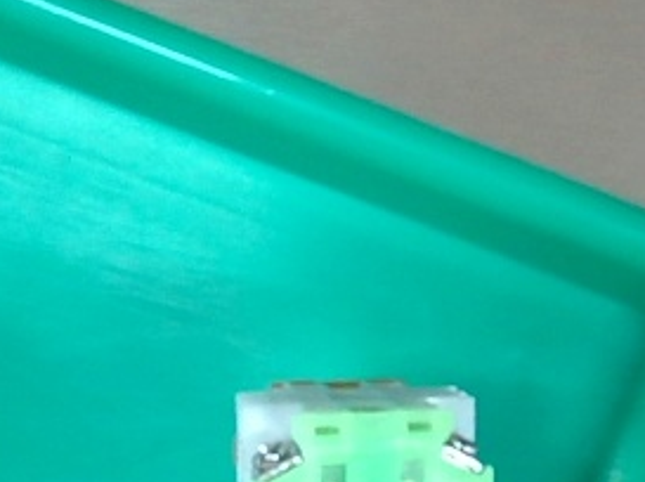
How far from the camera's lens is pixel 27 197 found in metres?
0.224

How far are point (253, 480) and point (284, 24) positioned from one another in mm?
121

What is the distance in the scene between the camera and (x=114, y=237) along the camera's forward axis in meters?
0.222

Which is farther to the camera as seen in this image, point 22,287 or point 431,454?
point 22,287

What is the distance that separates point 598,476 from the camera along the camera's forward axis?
21.6 centimetres

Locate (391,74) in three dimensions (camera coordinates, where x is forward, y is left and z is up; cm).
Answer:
(21.5, -1.6, 3.8)

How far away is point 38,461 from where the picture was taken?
0.751ft

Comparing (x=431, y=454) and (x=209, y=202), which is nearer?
(x=431, y=454)

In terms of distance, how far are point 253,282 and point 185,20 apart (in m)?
0.062

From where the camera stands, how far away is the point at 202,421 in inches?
8.84

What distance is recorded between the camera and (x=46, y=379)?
227 mm

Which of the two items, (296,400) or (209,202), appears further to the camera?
(209,202)

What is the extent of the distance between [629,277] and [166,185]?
10.9 cm

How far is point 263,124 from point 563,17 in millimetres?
73

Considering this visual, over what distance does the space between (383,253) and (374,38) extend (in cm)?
4.9

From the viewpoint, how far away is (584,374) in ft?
0.707

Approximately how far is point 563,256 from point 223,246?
7.9 cm

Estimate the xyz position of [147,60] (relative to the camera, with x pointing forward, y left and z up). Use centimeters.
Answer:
(19.7, 3.5, 3.6)

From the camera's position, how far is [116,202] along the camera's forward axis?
0.728 feet

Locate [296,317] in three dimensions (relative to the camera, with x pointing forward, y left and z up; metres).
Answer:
(0.220, 0.006, -0.019)

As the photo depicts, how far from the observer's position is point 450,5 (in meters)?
0.213
